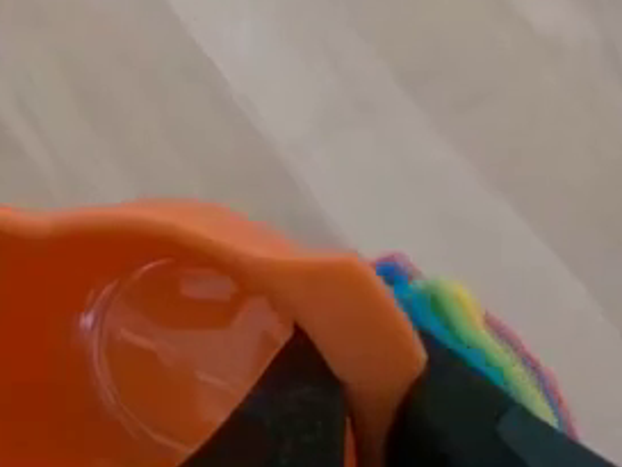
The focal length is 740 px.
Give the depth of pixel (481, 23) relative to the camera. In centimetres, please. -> around 24.8 centimetres
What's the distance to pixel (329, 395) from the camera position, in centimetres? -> around 7.8 centimetres
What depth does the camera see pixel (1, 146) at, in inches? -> around 10.0 inches
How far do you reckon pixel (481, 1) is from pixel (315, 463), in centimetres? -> around 22.1 centimetres
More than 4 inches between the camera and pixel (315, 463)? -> no
